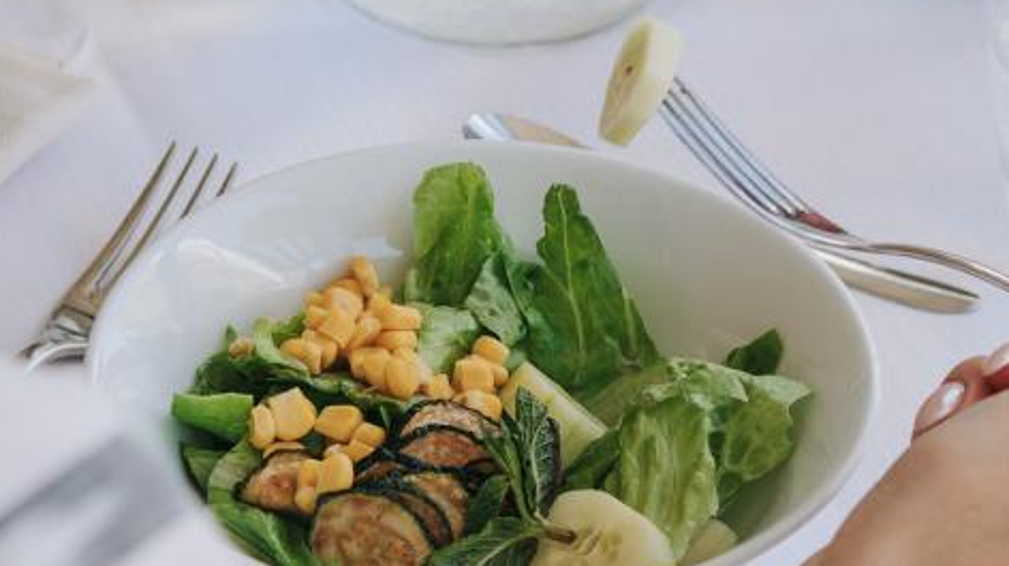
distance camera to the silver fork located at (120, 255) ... 34.0 in.
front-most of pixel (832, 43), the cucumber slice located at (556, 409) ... The cucumber slice located at (556, 409).
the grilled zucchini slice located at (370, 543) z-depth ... 28.3 in.
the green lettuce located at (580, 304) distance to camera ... 31.4 in.
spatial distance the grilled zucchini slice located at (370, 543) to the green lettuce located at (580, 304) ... 4.0 in.
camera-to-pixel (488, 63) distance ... 37.7 in.
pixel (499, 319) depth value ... 31.4 in.
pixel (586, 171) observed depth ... 32.2 in.
